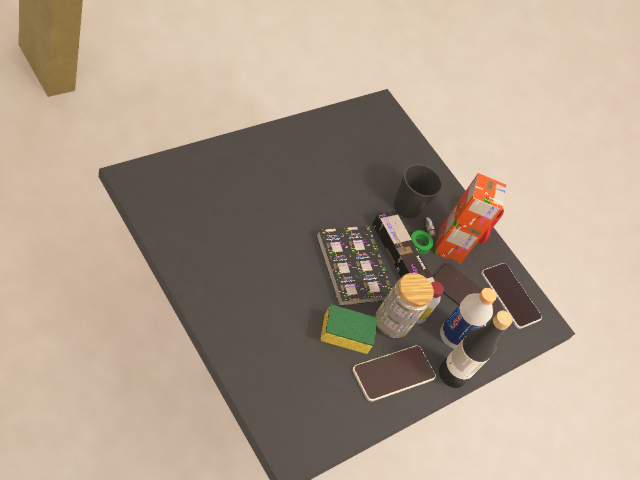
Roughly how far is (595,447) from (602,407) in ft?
0.465

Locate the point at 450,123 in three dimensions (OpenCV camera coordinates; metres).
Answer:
(0.473, -0.422, 3.119)

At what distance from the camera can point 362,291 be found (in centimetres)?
174.2

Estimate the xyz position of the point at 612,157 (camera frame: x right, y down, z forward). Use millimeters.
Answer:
(1112, -314, 3272)

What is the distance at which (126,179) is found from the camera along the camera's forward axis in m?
1.757

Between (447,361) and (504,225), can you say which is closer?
(447,361)

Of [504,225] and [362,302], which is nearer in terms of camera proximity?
[362,302]

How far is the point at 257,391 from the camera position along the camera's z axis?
61.97 inches

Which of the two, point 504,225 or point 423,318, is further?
point 504,225

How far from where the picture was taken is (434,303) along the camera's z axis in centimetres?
170.4

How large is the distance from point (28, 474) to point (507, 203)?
1772 millimetres

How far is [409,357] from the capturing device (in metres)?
1.700

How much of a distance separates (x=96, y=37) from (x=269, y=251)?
1.451 m

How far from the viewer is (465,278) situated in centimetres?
185.5

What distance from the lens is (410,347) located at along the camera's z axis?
1.715m

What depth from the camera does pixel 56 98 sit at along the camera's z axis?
2.666 meters

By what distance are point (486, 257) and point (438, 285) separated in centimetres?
26.5

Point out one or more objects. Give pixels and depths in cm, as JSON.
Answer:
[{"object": "bottle", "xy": [473, 351], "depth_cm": 159.3}, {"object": "sponge", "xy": [349, 329], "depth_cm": 165.8}]
